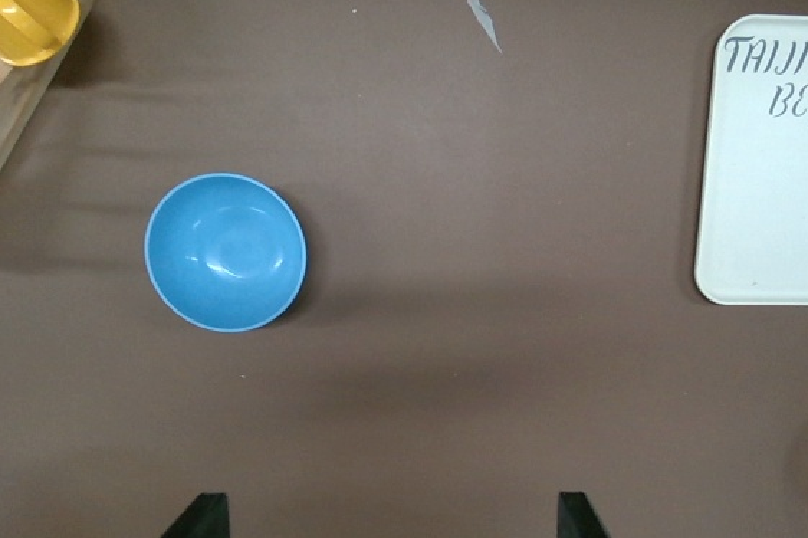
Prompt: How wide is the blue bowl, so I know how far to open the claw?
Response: Approximately 5 in.

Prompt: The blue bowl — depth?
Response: Looks like 20 in.

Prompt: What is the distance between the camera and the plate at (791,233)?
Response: About 21 in.

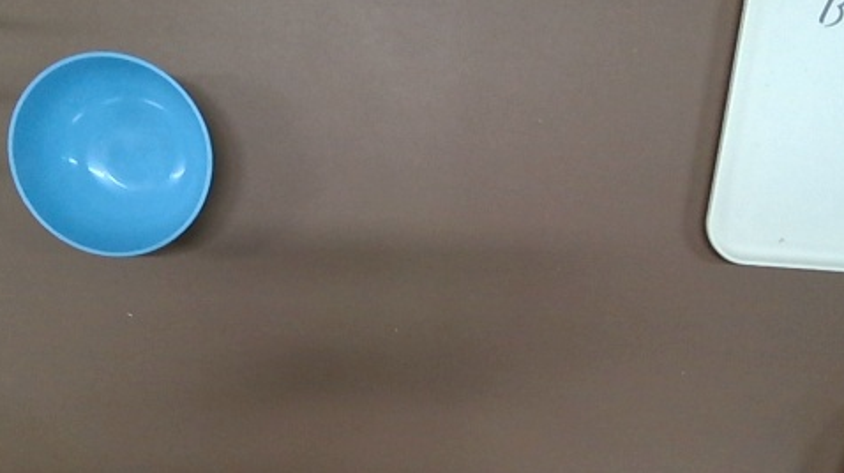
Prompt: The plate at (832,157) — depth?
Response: Looks like 20 in.

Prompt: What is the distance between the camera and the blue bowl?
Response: About 19 in.

